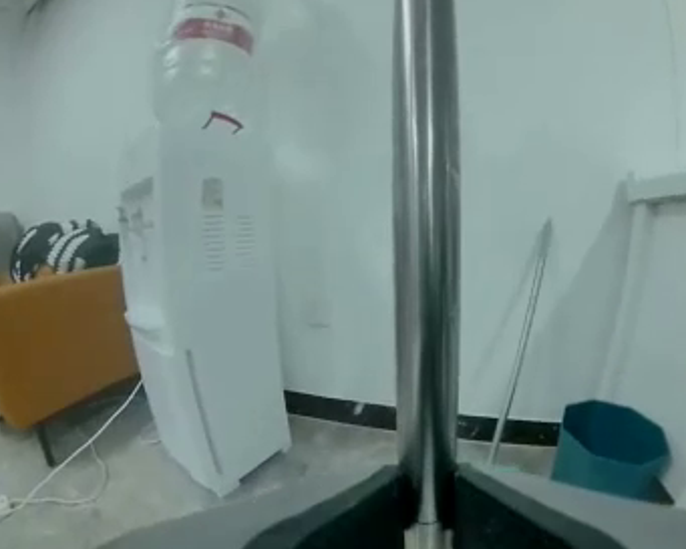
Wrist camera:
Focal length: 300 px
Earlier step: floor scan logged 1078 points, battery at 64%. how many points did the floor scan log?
1078 points
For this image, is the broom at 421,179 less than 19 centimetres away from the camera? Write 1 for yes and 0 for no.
1
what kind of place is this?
It's an indoor room with pale walls and a bare grey floor.
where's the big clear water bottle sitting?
It's on top of the white water dispenser.
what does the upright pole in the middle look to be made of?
Shiny metal
